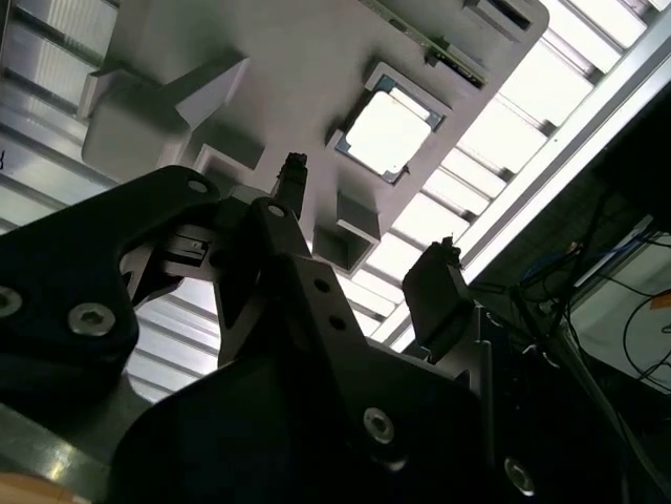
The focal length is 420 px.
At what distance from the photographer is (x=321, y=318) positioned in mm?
78

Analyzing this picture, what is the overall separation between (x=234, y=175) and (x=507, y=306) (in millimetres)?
1234

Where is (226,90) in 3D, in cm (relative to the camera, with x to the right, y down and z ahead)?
(-6.5, -9.6, 25.1)

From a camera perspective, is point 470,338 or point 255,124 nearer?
point 470,338

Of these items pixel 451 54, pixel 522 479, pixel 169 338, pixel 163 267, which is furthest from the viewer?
pixel 169 338

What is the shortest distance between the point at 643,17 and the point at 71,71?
1.160ft

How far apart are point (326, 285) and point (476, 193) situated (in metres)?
0.25

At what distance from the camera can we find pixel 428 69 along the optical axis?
0.25m

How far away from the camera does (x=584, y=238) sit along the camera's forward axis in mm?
1168

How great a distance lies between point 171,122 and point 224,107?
13.7 cm

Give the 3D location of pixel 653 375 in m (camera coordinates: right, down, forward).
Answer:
(1.111, 0.435, 1.427)

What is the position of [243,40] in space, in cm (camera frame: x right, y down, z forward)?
(-5.4, -12.5, 24.8)

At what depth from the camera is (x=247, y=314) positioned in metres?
0.10

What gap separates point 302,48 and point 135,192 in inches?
7.56

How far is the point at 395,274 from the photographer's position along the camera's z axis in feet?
1.14

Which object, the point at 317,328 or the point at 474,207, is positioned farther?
the point at 474,207

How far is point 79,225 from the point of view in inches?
3.06

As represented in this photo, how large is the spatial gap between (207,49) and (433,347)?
0.22 metres

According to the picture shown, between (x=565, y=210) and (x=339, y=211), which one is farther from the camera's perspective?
(x=565, y=210)

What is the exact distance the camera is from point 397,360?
81 millimetres

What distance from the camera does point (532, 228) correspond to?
4.194 feet

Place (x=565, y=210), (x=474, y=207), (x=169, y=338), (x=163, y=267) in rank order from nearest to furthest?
1. (x=163, y=267)
2. (x=474, y=207)
3. (x=169, y=338)
4. (x=565, y=210)

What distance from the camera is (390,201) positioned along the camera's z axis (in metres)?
0.30
